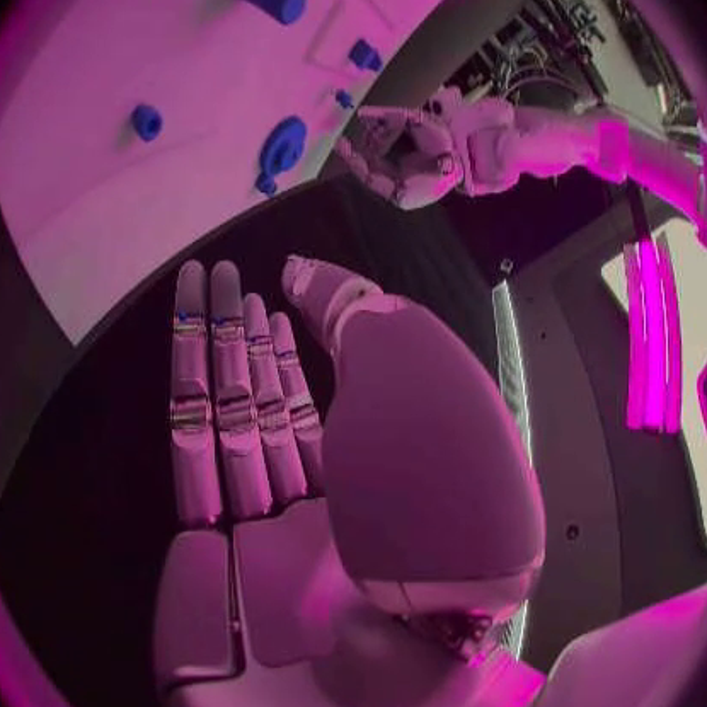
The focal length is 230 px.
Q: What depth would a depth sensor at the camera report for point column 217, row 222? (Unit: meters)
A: 0.216 m
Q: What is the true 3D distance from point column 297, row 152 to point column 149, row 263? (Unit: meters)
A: 0.176 m
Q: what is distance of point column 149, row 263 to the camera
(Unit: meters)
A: 0.153 m
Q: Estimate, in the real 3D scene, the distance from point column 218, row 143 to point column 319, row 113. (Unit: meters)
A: 0.137 m
